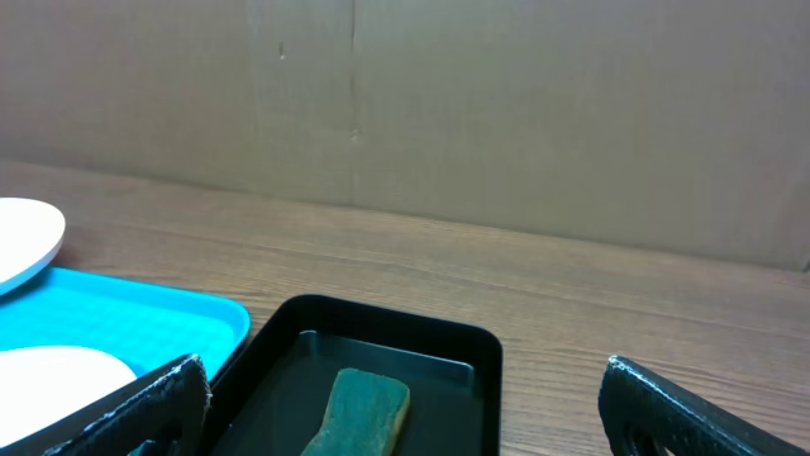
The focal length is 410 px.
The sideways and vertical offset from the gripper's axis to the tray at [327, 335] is 69 mm to the left and 173 mm down.
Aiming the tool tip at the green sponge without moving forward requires 22 mm to the left and 152 mm down.
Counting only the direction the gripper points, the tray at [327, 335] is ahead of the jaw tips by 226 mm.
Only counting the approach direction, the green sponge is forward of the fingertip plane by 135 mm.
